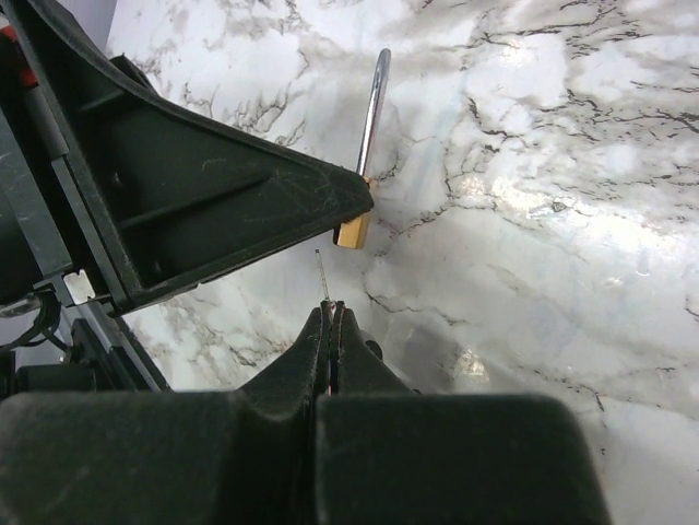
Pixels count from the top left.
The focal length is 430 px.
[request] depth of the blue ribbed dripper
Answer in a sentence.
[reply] I don't see the blue ribbed dripper anywhere in the frame.
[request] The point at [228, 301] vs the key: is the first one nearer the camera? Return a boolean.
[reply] False
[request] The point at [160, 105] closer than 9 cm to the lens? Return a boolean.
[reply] False
